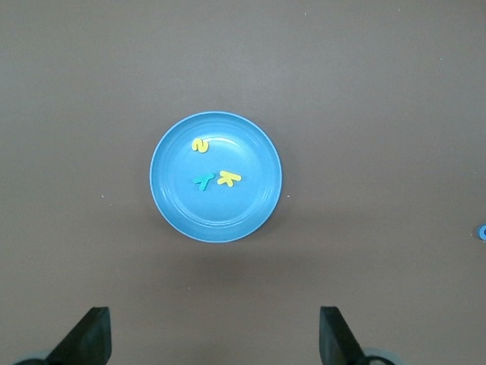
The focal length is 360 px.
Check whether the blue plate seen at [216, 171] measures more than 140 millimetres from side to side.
Yep
